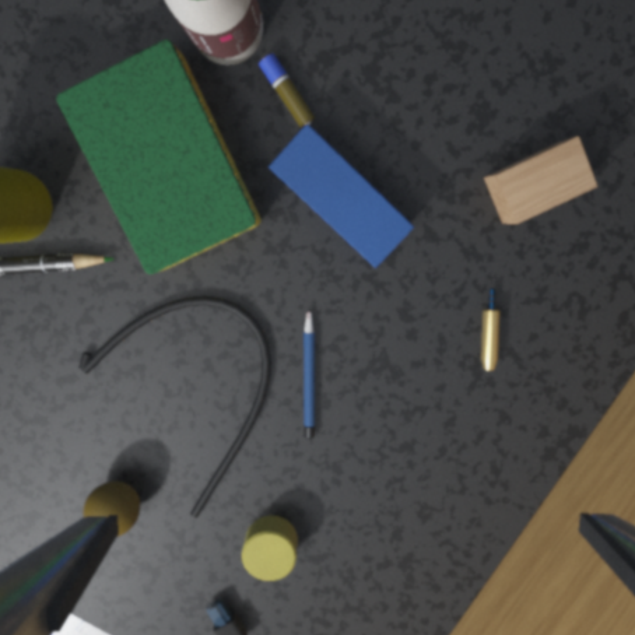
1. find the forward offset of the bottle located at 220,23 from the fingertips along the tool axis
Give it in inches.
roughly 7.0 inches
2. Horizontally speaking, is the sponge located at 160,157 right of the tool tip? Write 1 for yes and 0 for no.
0
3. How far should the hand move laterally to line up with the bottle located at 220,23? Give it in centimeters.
left: 5.1 centimeters
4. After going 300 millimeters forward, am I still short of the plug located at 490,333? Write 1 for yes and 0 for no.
0
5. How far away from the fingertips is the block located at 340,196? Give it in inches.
roughly 9.5 inches
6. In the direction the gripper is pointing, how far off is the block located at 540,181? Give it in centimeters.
roughly 22.2 centimeters
